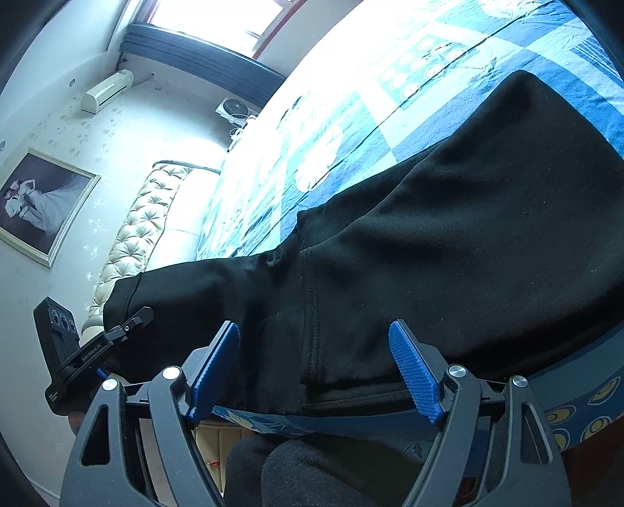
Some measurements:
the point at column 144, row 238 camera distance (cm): 104.8
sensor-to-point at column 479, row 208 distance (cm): 10.9
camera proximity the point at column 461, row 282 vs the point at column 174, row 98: point at column 461, row 282
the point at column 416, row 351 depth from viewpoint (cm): 8.4
